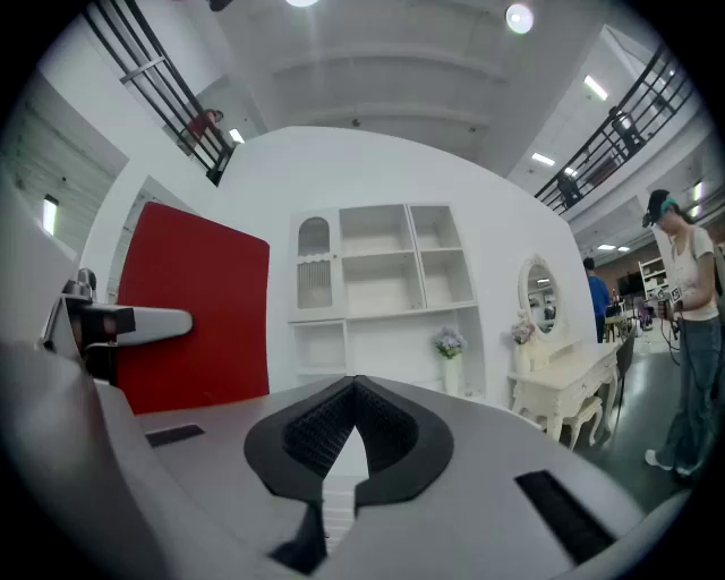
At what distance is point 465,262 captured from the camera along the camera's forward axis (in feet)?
2.822

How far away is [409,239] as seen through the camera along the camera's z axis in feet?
3.042

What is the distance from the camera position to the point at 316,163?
55.28 inches

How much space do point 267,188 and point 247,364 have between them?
5.655 ft

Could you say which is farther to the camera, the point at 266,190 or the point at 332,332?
the point at 266,190

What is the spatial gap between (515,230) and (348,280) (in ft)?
5.078

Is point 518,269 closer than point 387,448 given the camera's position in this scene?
No

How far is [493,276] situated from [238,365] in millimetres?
1469

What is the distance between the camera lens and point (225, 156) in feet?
5.456

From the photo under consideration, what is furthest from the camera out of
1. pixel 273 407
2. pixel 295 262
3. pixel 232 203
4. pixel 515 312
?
pixel 232 203

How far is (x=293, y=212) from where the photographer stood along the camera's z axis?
1.255m

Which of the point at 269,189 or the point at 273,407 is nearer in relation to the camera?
the point at 273,407

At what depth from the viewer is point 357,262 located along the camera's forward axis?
0.962m

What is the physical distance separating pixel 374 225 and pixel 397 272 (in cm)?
35.3

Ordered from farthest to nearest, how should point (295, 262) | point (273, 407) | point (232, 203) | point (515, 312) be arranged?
1. point (232, 203)
2. point (515, 312)
3. point (295, 262)
4. point (273, 407)

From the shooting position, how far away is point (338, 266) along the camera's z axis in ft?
2.825

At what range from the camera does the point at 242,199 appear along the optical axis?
1.336 meters

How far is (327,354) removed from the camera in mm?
1006

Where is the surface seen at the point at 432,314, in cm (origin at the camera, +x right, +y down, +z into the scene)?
(44.5, 15.8, 103.3)

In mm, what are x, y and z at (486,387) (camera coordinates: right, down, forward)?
(649, 514, 703)

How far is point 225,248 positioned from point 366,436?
0.776 feet

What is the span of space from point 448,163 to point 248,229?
1975mm

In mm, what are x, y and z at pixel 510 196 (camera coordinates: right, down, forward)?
(1501, -942, 1280)
